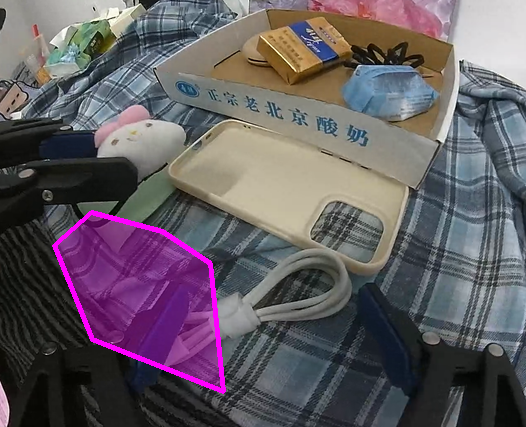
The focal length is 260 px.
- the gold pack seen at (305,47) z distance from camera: 19.4 cm.
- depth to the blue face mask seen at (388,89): 14.2 cm.
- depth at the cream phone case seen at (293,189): 15.3 cm.
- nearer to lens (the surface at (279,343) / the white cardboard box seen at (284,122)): The surface at (279,343).
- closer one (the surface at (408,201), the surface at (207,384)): The surface at (207,384).
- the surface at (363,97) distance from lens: 14.4 cm.
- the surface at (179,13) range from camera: 32.1 cm.
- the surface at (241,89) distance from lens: 15.3 cm.
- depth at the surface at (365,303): 9.7 cm.
